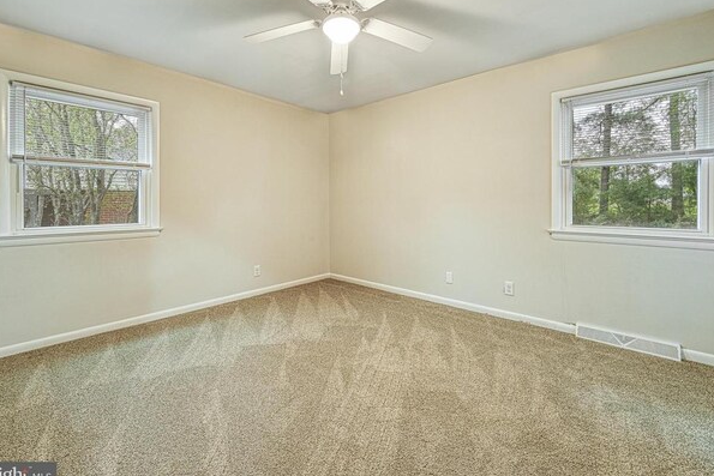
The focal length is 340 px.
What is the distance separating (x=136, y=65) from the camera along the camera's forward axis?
3.01 meters

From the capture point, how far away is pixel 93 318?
290 cm

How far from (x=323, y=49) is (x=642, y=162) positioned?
8.75 feet

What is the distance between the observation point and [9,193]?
2497 mm

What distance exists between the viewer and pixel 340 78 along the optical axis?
11.2 ft

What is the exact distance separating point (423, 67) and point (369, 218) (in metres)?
1.92

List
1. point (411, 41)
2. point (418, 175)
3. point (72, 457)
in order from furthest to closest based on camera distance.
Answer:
1. point (418, 175)
2. point (411, 41)
3. point (72, 457)

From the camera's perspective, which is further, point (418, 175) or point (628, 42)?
point (418, 175)

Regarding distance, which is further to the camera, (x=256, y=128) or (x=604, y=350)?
(x=256, y=128)

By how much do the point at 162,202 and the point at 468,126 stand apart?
10.3ft

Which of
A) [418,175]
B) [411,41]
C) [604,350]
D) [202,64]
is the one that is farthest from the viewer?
[418,175]

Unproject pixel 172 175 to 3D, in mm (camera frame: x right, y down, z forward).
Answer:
(-1823, -620, 3319)

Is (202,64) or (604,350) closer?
(604,350)

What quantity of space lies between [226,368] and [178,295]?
4.78ft

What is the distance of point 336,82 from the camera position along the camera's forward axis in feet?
11.5

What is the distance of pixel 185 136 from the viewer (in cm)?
339

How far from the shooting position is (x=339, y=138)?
4691mm

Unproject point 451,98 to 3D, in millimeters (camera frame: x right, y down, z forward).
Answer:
(998, -1467, 3515)

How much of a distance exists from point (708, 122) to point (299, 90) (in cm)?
352

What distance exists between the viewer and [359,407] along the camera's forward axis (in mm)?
1894

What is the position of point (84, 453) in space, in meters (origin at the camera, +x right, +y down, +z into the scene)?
(-1.23, 0.97, 1.54)

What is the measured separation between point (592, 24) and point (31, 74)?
4.14m

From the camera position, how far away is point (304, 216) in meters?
4.62
